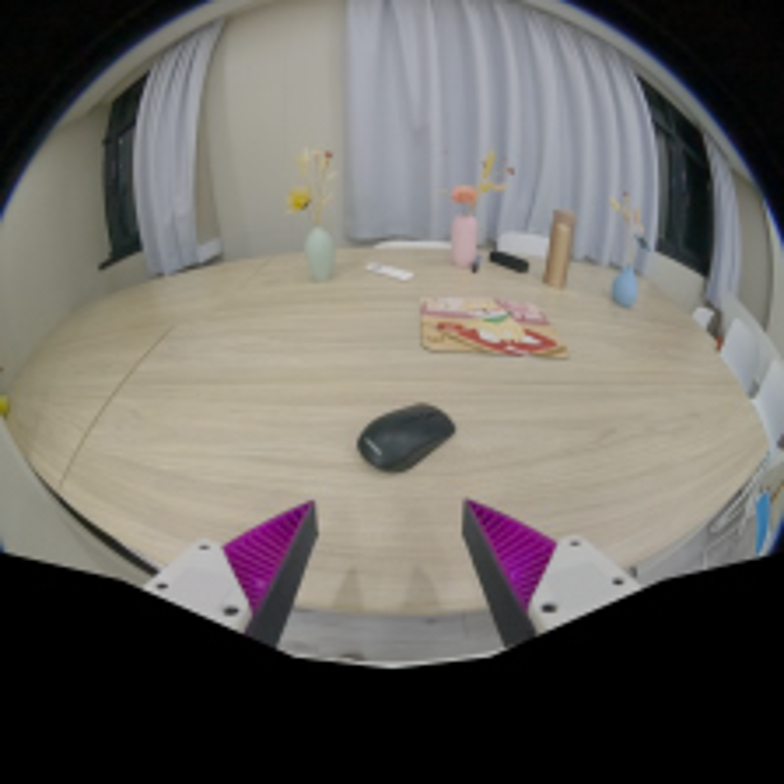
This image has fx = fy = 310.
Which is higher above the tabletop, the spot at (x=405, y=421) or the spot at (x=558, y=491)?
spot at (x=405, y=421)
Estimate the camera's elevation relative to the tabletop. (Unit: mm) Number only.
258
